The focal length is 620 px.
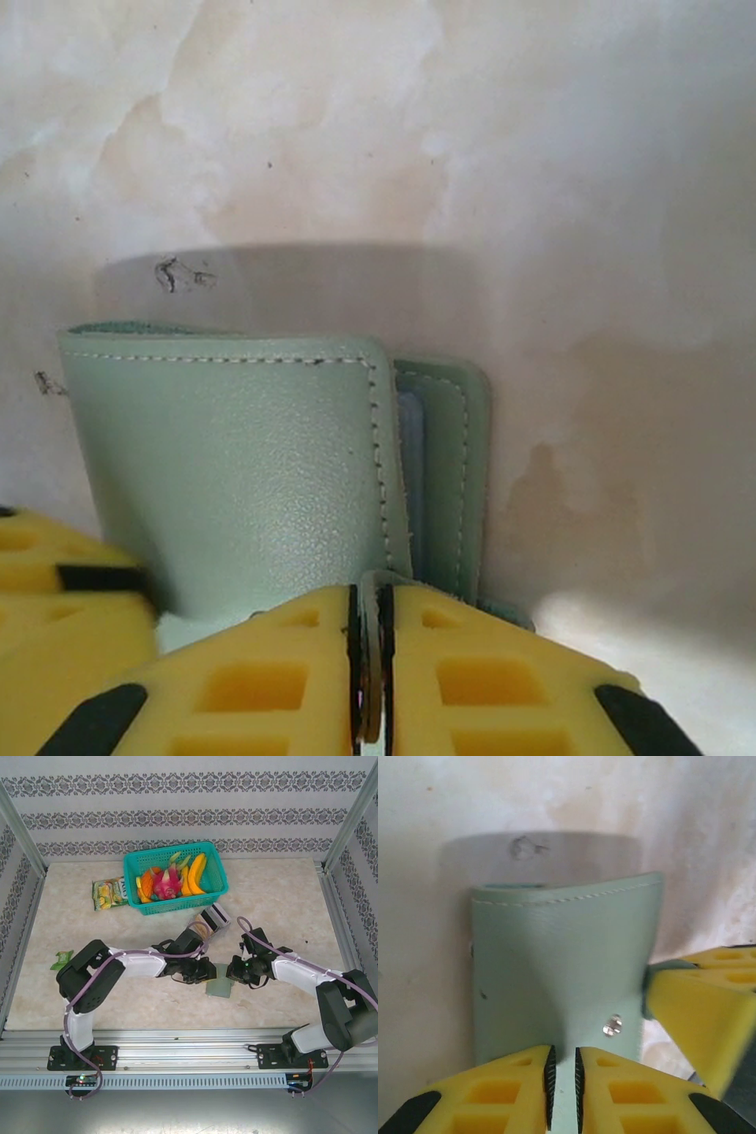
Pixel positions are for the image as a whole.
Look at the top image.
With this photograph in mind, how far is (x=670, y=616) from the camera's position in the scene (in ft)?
0.30

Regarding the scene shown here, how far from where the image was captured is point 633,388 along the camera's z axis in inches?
3.34

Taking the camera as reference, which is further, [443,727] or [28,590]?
[28,590]

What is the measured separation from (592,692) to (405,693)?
1.9 cm

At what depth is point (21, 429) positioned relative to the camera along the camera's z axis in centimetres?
15.5

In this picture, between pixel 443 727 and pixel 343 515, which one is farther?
pixel 343 515

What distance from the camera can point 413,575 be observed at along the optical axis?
0.10 m

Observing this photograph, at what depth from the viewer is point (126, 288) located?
12.4cm

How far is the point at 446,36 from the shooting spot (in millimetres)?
83

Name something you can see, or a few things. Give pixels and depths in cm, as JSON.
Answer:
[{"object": "inner leaf", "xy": [444, 457], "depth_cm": 9.6}]

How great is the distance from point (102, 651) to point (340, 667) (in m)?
0.06

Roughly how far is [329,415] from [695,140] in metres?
0.06

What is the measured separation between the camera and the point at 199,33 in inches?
3.92

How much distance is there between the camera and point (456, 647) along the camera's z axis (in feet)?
0.23

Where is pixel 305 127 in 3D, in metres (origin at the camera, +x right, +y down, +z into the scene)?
(-0.011, -0.039, 0.096)

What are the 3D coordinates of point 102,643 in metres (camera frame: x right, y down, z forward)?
(-0.045, 0.044, 0.100)

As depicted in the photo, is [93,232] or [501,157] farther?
[93,232]
